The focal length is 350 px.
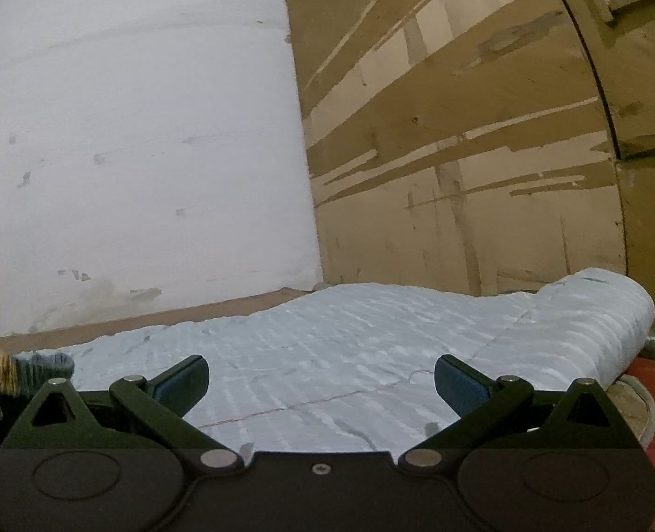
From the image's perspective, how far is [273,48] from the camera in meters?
1.619

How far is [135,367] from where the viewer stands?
1.410 feet

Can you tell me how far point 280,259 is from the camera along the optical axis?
166.8 centimetres

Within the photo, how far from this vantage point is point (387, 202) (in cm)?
111.1

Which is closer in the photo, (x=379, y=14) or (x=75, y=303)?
(x=379, y=14)

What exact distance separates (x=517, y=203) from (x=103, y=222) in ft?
5.288

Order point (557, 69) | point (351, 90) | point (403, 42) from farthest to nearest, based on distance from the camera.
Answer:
point (351, 90), point (403, 42), point (557, 69)

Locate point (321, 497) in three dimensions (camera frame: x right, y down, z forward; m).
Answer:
(-0.001, 0.036, 0.045)

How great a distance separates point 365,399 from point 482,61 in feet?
2.418

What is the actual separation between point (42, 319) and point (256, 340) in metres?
1.479

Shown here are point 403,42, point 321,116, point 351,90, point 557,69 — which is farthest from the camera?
point 321,116

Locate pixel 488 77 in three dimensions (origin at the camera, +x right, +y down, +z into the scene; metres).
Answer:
(0.352, -0.414, 0.619)

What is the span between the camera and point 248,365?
0.408 m

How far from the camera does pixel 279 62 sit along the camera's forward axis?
163.2 centimetres

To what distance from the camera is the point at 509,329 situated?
0.324 meters

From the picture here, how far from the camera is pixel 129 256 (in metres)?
1.419

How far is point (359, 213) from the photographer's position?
4.233 ft

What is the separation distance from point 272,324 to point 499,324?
37.2 cm

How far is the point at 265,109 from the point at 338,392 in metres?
1.640

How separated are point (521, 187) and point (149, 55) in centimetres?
179.7

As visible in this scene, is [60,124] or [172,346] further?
[60,124]

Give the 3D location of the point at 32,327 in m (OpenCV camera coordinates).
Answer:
(-1.449, 0.293, 1.223)

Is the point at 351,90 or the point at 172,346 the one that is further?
the point at 351,90
